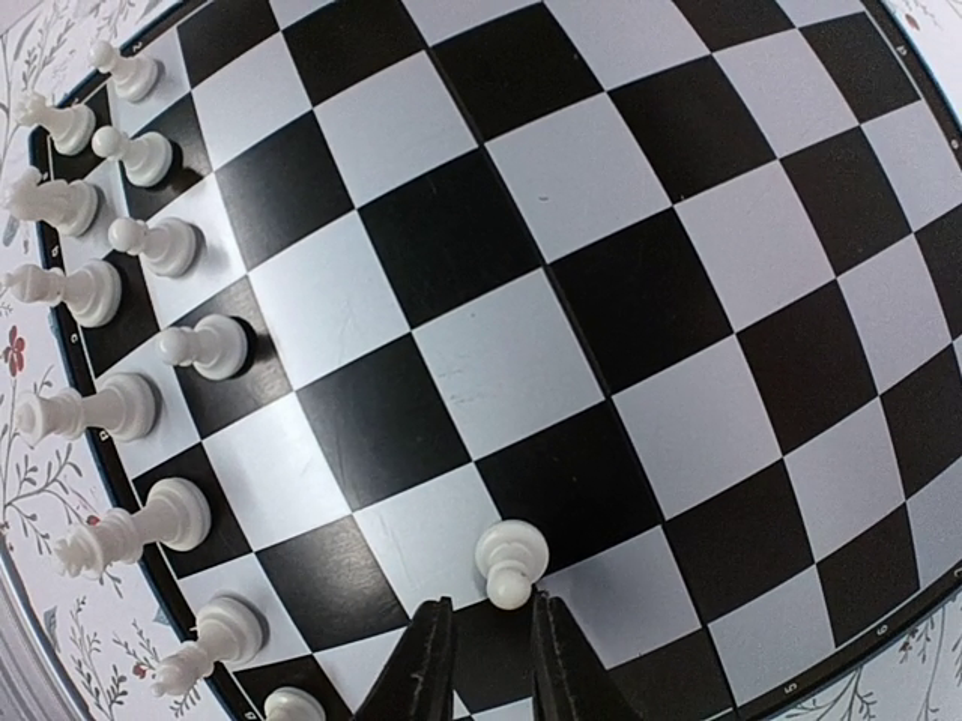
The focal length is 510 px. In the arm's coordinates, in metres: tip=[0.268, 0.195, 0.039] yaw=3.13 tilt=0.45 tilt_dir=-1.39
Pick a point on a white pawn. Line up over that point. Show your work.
White pawn: pixel (513, 547)
Going straight down, the gripper lands at: (496, 585)
Error right in the image ≈ 0.004 m
Error up in the image ≈ 0.012 m
Image right, in the arm's axes = (cos(yaw), sin(yaw)) = (cos(3.13), sin(3.13)) = (-1.000, 0.012)
Image up, in the arm's axes = (-sin(yaw), cos(yaw)) = (-0.012, -1.000)
Move = error right × image right + error up × image up = 0.004 × (-1.000, 0.012) + 0.012 × (-0.012, -1.000) = (-0.004, -0.012) m
Goal = tip + move = (0.268, 0.195) + (-0.004, -0.012) = (0.264, 0.183) m
Length of the move = √((-0.004)² + (-0.012)²) = 0.013 m
Lined up before the move (within 0.02 m)? 0.013 < 0.02, so yes
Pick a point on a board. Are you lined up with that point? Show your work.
Board: pixel (598, 277)
Going straight down, the gripper lands at: (496, 585)
Error right in the image ≈ 0.023 m
Error up in the image ≈ 0.068 m
Image right, in the arm's axes = (cos(yaw), sin(yaw)) = (cos(3.13), sin(3.13)) = (-1.000, 0.012)
Image up, in the arm's axes = (-sin(yaw), cos(yaw)) = (-0.012, -1.000)
Move = error right × image right + error up × image up = 0.023 × (-1.000, 0.012) + 0.068 × (-0.012, -1.000) = (-0.024, -0.068) m
Goal = tip + move = (0.268, 0.195) + (-0.024, -0.068) = (0.244, 0.127) m
Length of the move = √((-0.024)² + (-0.068)²) = 0.072 m
Lined up (within 0.02 m)? 0.072 ≥ 0.02, so no
